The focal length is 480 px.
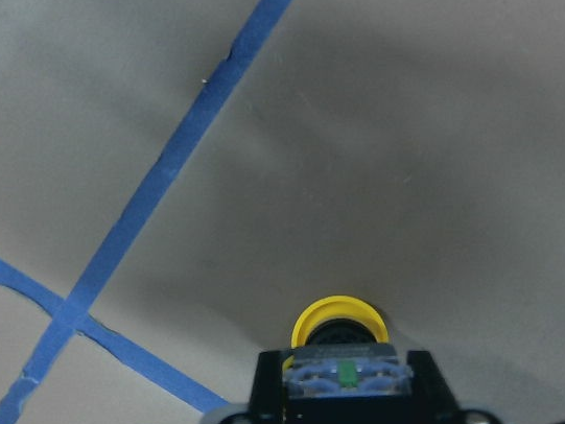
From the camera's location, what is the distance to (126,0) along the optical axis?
18.9cm

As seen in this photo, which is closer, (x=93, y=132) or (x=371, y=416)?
(x=371, y=416)

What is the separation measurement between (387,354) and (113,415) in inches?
4.93

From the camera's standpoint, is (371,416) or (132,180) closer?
(371,416)

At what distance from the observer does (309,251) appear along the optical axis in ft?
0.650

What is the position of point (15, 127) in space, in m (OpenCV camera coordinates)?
(-0.105, -0.033, 0.195)

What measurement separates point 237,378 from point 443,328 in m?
0.088

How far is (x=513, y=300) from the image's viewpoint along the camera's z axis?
199 millimetres

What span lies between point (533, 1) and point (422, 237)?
0.104 m

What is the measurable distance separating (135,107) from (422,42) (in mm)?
116

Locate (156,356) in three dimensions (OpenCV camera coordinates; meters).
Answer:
(-0.052, 0.060, 0.203)

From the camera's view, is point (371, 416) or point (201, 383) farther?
point (201, 383)

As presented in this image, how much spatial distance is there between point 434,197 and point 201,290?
103 mm

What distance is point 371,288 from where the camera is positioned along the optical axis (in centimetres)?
19.9

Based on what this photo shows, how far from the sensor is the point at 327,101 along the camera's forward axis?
192mm

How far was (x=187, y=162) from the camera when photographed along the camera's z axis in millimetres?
195

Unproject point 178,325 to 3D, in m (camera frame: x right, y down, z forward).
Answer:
(-0.043, 0.047, 0.202)

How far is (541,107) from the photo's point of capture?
191mm

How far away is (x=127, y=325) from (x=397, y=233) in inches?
4.60

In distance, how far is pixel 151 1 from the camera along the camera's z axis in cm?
18.9

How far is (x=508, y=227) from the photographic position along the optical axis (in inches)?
7.71
